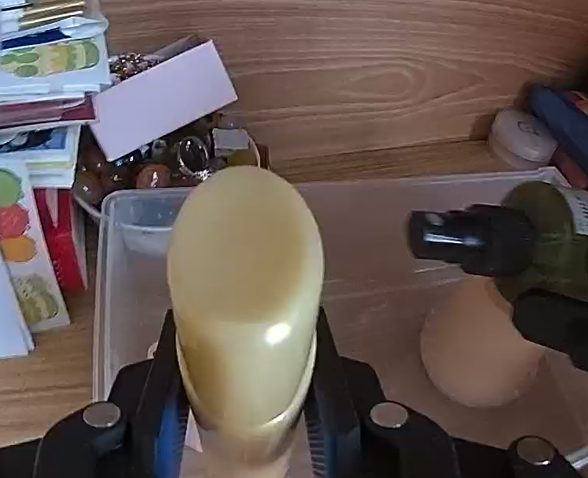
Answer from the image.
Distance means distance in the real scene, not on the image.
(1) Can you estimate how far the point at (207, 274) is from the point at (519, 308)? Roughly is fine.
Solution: 11 cm
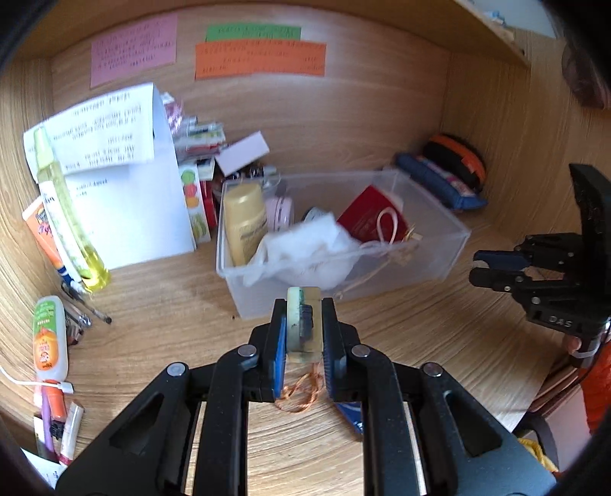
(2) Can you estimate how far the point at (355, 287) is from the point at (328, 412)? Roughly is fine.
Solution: 12 cm
